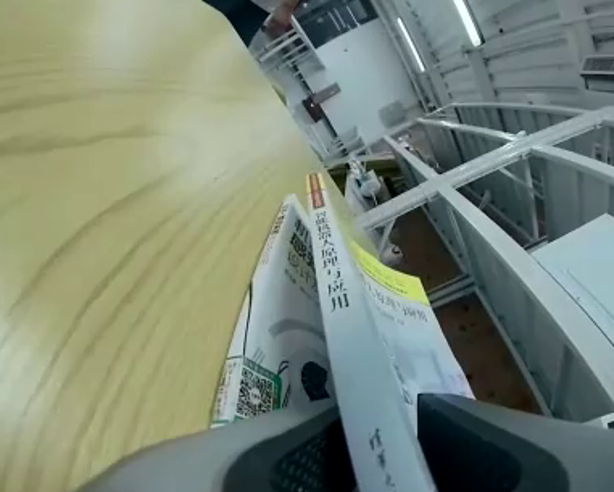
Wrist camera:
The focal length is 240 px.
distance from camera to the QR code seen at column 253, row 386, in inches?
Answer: Depth: 4.5 inches.
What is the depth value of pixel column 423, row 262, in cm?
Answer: 149.6 centimeters, roughly.
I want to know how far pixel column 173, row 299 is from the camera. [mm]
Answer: That's 118 millimeters.
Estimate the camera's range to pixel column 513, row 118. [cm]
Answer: It's about 116.5 centimeters away.
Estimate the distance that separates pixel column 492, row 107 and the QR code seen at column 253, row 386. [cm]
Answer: Looks like 216.5 centimeters.
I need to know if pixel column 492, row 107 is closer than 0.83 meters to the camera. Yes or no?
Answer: no
